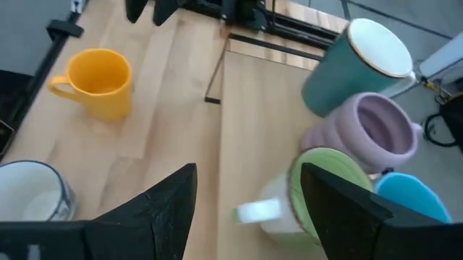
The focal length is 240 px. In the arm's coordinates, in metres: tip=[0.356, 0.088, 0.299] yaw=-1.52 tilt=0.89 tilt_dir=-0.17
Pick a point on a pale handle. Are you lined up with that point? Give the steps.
Pale handle: pixel (259, 211)
Going straight down, the gripper lands at: (183, 234)
Offset right in the image ≈ 0.038 m
Offset up in the image ≈ -0.002 m
Image right, in the arm's axes = (cos(yaw), sin(yaw)) = (cos(-1.52), sin(-1.52)) = (0.051, -0.999)
Image up, in the arm's axes = (-sin(yaw), cos(yaw)) = (0.999, 0.051)
Move = offset right · image right + offset up · image up = 0.038 · (0.051, -0.999) + (-0.002) · (0.999, 0.051) = (0.000, -0.038) m
New position = tip + move = (0.356, 0.088) + (0.000, -0.038) = (0.356, 0.050) m
Length of the move = √(0.000² + (-0.038)²) = 0.038 m
Lined up (within 0.02 m)? 0.038 ≥ 0.02, so no
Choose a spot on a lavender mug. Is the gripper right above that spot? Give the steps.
Lavender mug: pixel (385, 138)
Going straight down, the gripper lands at: (183, 234)
Offset right in the image ≈ 0.198 m
Offset up in the image ≈ 0.088 m
Image right, in the arm's axes = (cos(yaw), sin(yaw)) = (cos(-1.52), sin(-1.52)) = (0.051, -0.999)
Image up, in the arm's axes = (-sin(yaw), cos(yaw)) = (0.999, 0.051)
Move = offset right · image right + offset up · image up = 0.198 · (0.051, -0.999) + 0.088 · (0.999, 0.051) = (0.098, -0.193) m
New position = tip + move = (0.356, 0.088) + (0.098, -0.193) = (0.454, -0.105) m
Length of the move = √(0.098² + (-0.193)²) = 0.216 m
Lined up (within 0.02 m)? 0.216 ≥ 0.02, so no
